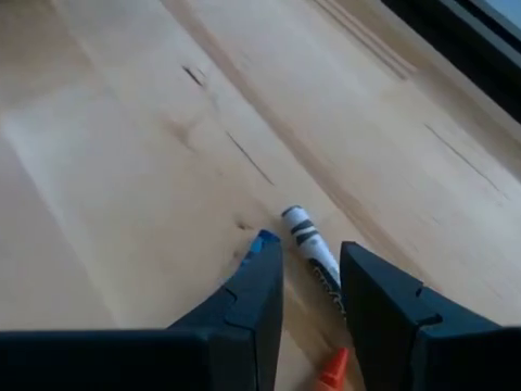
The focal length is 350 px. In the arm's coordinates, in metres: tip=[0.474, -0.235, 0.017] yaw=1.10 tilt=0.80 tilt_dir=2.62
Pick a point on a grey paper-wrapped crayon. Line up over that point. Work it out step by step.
Grey paper-wrapped crayon: at (312, 255)
Where the gripper would land: (310, 267)
Gap right in the image: about 0.000 m
Gap up in the image: about 0.004 m
Image right, in the arm's axes = (cos(yaw), sin(yaw)) = (cos(1.10), sin(1.10)) = (0.454, 0.891)
Image up, in the arm's axes = (-sin(yaw), cos(yaw)) = (-0.891, 0.454)
Move = gap right * image right + gap up * image up = 0.000 * (0.454, 0.891) + 0.004 * (-0.891, 0.454) = (-0.004, 0.002) m
New position = tip + move = (0.474, -0.235) + (-0.004, 0.002) = (0.470, -0.233) m
Length of the move = sqrt((-0.004)^2 + 0.002^2) = 0.004 m
Lined up before moving (within 0.02 m)? 0.004 < 0.02, so yes
